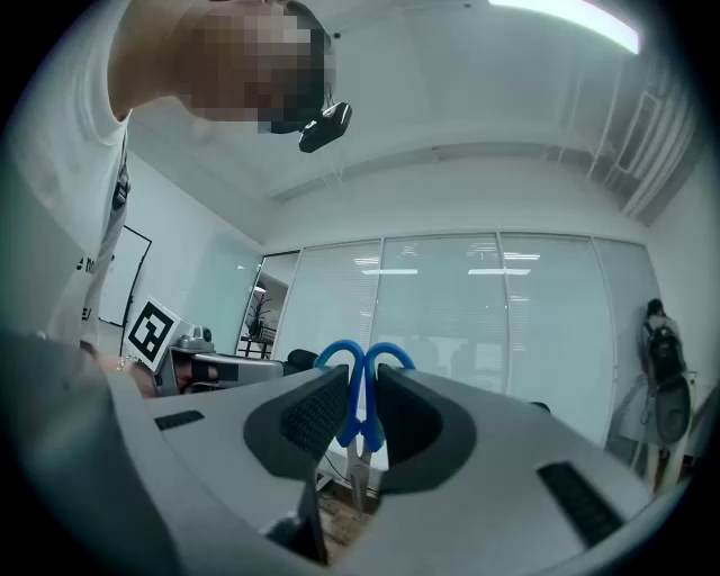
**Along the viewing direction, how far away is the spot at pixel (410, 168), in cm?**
178.1 cm

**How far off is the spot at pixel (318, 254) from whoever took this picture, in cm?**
187.9 cm

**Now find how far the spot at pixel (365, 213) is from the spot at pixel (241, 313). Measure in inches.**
85.5 in

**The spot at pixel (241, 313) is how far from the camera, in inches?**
84.4 in

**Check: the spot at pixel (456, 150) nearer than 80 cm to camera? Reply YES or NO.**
NO

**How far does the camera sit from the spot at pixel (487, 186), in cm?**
131.2 cm

